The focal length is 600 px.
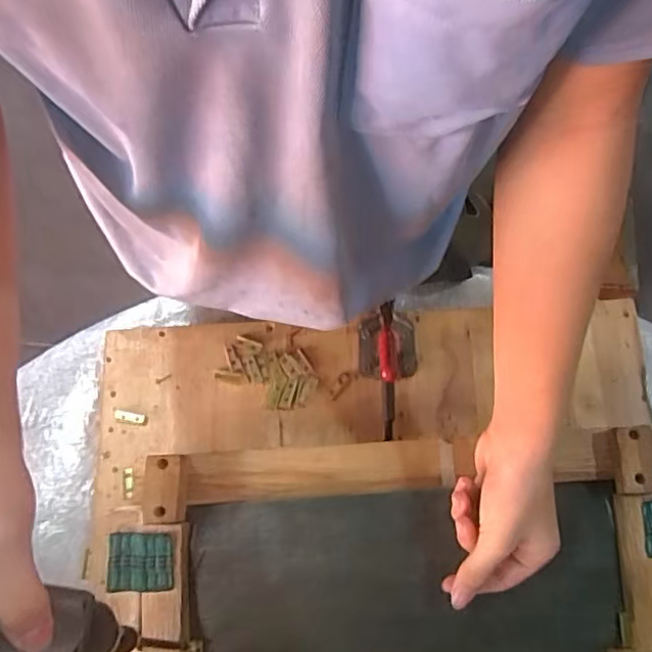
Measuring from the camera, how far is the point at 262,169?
12.62 inches

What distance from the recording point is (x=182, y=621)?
0.501 m

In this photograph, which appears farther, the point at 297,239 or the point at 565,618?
the point at 565,618

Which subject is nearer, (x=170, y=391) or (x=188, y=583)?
(x=188, y=583)

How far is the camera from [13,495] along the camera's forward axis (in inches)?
13.08

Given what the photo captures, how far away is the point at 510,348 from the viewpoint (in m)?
0.431

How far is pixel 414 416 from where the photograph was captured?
574 mm

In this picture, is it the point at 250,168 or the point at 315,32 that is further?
the point at 250,168

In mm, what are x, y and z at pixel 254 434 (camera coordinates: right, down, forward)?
(-66, 109, 587)

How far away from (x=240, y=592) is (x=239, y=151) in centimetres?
35.9

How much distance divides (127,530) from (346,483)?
0.190m

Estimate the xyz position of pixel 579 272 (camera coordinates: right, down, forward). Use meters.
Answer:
(0.171, -0.034, 0.387)

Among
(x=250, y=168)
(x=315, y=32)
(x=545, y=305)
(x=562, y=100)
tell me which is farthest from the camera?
(x=545, y=305)

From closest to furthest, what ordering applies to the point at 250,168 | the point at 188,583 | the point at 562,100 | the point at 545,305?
1. the point at 250,168
2. the point at 562,100
3. the point at 545,305
4. the point at 188,583

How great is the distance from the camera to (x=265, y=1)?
0.220 metres

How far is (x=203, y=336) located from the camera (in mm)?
631

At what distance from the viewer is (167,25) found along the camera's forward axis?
0.737ft

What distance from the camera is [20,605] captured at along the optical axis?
300 millimetres

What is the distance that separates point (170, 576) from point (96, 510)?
0.122m

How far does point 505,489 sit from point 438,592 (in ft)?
0.379

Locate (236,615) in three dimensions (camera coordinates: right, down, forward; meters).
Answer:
(-0.071, 0.239, 0.486)

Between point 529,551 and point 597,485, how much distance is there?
10.9cm

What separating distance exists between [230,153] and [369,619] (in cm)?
37.0
